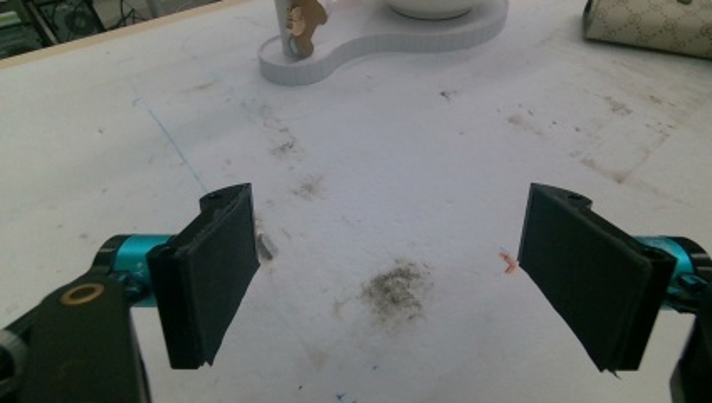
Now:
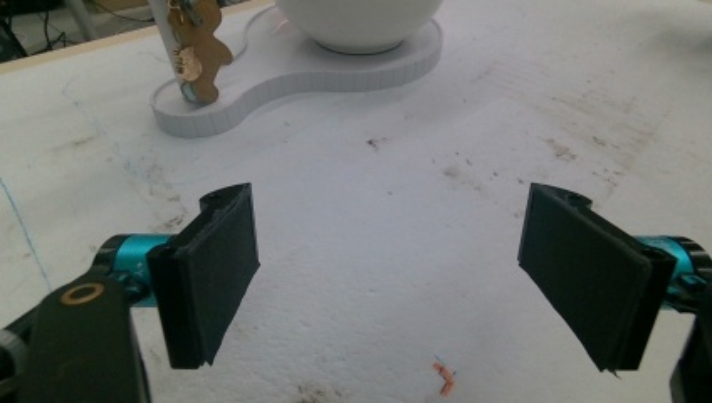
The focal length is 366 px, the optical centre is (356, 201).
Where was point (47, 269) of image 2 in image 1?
[198, 173]
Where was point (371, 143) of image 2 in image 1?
[444, 94]
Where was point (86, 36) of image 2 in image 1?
[153, 11]
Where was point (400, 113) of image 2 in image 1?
[468, 71]
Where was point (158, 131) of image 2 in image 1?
[263, 80]
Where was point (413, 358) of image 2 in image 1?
[484, 248]
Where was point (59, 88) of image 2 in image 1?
[178, 45]
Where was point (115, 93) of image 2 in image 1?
[222, 49]
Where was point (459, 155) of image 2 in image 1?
[521, 106]
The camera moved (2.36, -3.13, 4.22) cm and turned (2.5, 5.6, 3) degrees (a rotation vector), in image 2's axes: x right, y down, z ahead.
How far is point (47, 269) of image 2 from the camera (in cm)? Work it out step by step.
Same point in image 1: (198, 173)
Lens distortion: small
With the camera's turn undone = (198, 173) rotated by (-2.5, -5.6, -3) degrees = (153, 198)
Parallax in x = 153 - 47 = 106 px
Pixels from centre = 153 - 356 = -203 px
Depth = (focal length * move right - pixels from centre * move ahead) / parallax = (366 * 2.36 - (-203) * 4.22) / 106 = (863.76 - (-856.66)) / 106 = 1720.42 / 106 = 16.2 cm
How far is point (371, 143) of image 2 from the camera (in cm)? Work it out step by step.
Same point in image 1: (444, 94)
Lens distortion: small
With the camera's turn undone = (444, 94) rotated by (-2.5, -5.6, -3) degrees = (401, 109)
Parallax in y = 109 - 143 = -34 px
Pixels from centre = 109 - 201 = -92 px
Depth = (focal length * move down - pixels from centre * move ahead) / parallax = (366 * (-3.13) - (-92) * 4.22) / (-34) = (-1145.58 - (-388.24)) / (-34) = -757.34 / (-34) = 22.3 cm
